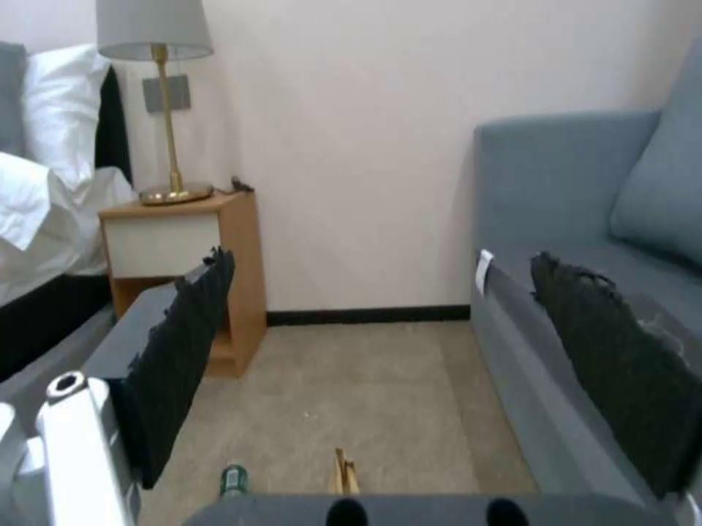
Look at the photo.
### What is the distance between the camera and the spot at 434,294?
~4.6 ft.

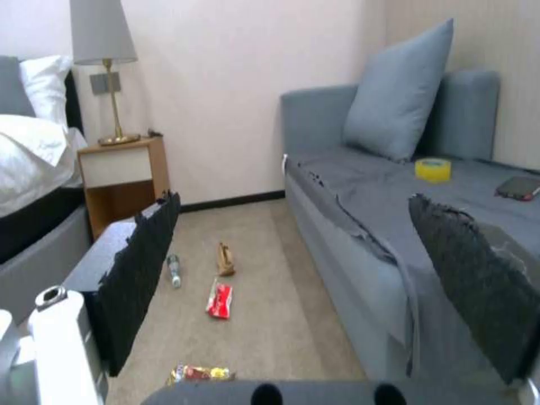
### What is the distance between the camera and the spot at 36,46?
~5.4 ft.

